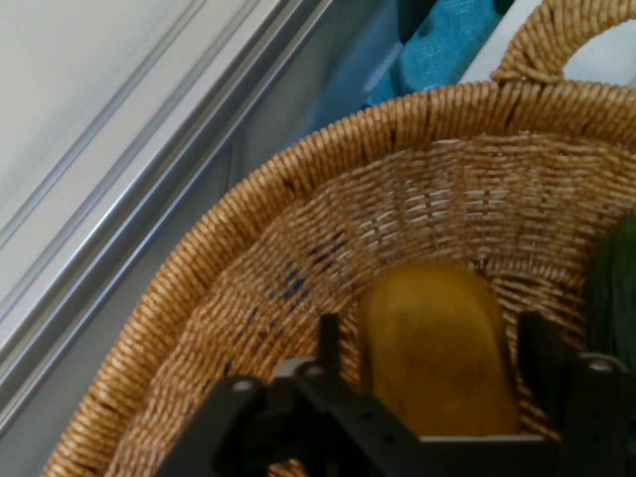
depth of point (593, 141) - 0.222 m.
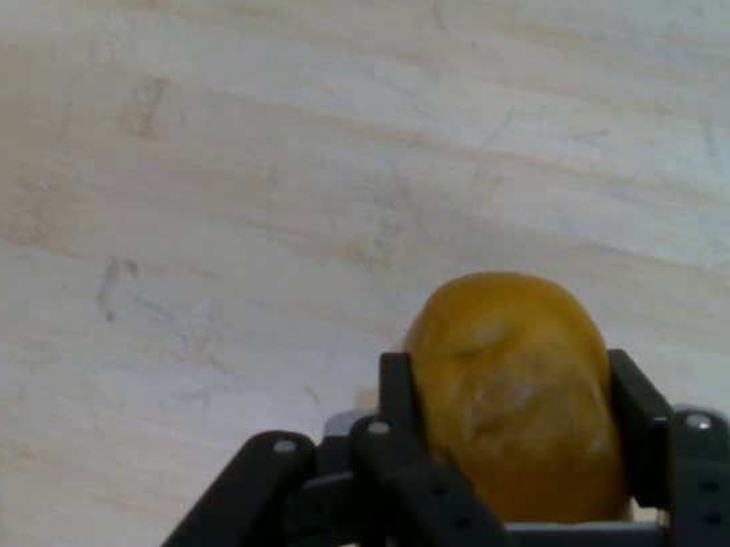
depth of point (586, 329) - 0.168 m.
